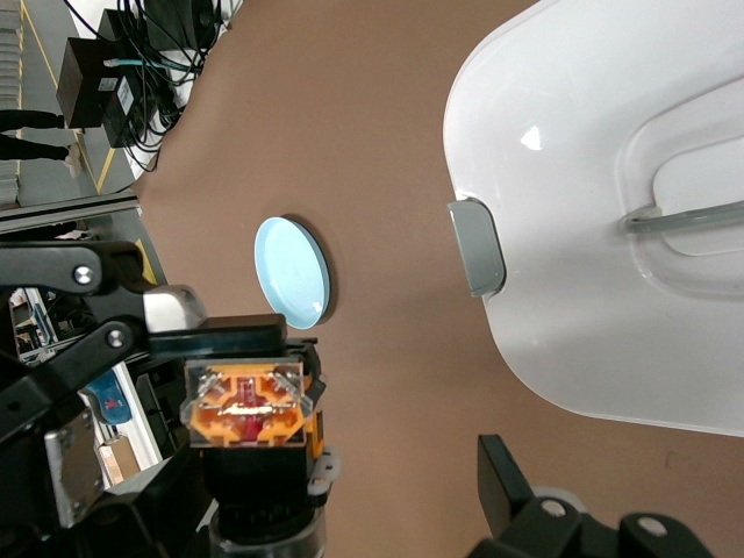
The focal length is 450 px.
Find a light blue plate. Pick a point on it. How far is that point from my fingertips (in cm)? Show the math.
Where the fingertips would meet: pixel (345, 444), depth ≈ 16.4 cm
Light blue plate: pixel (291, 262), depth ≈ 73.0 cm
Forward = object depth - fingertip depth = 73.0 - 16.4 = 56.6 cm
Right of the fingertips ≈ -12.5 cm
Down from the fingertips ≈ -9.0 cm
Distance = √(forward² + right² + down²) = √(56.6² + (-12.5)² + (-9.0)²) = 58.7 cm
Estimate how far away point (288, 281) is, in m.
0.752
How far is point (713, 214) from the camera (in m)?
0.191
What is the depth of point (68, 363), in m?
0.178
